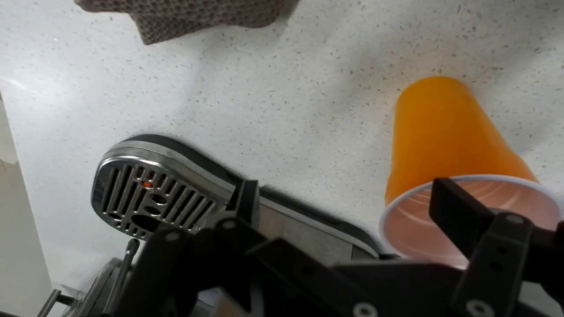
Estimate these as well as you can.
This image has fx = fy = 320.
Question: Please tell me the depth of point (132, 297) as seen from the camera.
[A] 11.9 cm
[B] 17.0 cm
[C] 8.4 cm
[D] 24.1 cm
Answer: [C] 8.4 cm

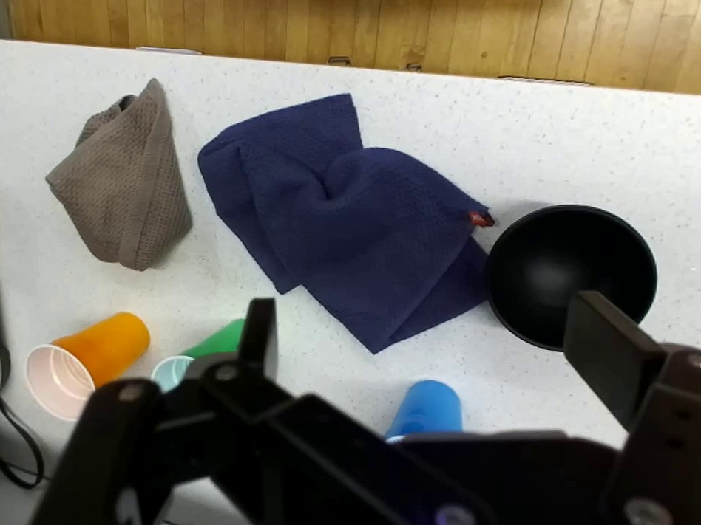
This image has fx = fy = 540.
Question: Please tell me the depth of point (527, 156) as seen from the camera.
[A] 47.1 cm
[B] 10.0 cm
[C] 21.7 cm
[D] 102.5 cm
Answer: [A] 47.1 cm

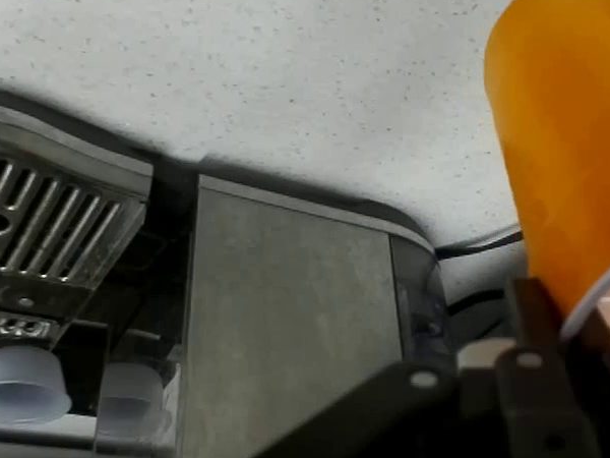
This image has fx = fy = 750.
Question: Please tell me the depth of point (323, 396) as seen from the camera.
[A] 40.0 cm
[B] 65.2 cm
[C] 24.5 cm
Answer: [A] 40.0 cm

